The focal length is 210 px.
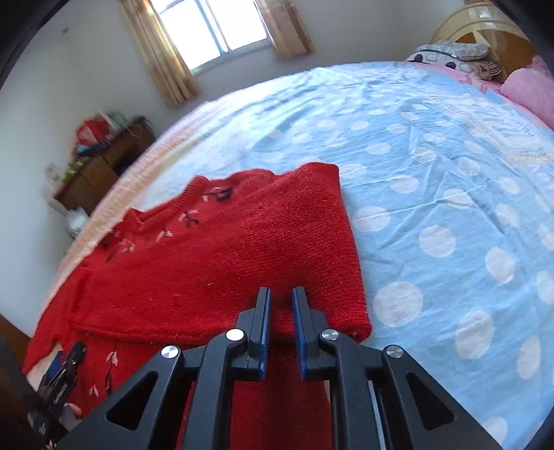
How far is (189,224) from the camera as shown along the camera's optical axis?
208mm

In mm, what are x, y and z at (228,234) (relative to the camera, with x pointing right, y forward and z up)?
(-39, 161, 3)

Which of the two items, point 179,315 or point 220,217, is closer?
point 179,315

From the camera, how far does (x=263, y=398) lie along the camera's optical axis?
0.276ft

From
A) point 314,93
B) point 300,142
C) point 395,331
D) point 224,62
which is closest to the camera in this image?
point 395,331

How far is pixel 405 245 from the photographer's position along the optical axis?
0.125m

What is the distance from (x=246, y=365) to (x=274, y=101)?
0.589 metres

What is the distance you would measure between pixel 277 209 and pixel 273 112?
354 mm

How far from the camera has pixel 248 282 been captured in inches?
4.96

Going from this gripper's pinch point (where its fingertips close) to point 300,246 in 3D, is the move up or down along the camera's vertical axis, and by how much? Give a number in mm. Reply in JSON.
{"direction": "up", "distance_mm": 32}

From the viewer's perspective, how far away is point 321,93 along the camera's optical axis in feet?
1.394

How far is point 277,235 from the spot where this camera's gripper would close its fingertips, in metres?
0.039

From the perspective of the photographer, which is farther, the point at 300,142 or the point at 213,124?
the point at 213,124

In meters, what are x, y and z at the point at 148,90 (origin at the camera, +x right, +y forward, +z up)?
(-1.325, 1.453, 1.500)

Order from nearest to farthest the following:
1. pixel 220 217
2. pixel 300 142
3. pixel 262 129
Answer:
pixel 220 217 → pixel 300 142 → pixel 262 129

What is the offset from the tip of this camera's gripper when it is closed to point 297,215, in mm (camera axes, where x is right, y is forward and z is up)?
(11, 12, 51)

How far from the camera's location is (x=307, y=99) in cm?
41.0

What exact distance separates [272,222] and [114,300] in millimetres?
180

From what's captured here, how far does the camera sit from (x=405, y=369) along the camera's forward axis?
5.2 cm

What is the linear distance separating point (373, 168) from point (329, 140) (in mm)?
87

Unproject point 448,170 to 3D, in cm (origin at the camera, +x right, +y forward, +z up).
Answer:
(16.3, 14.9, 6.5)

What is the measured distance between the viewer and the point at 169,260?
0.554ft

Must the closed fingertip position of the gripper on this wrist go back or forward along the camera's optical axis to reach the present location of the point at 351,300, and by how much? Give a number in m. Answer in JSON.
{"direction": "back", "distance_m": 0.030}

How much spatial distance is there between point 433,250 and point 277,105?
47.8 cm

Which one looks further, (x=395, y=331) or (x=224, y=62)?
(x=224, y=62)

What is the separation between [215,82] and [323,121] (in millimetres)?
1896

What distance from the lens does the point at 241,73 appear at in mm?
1491
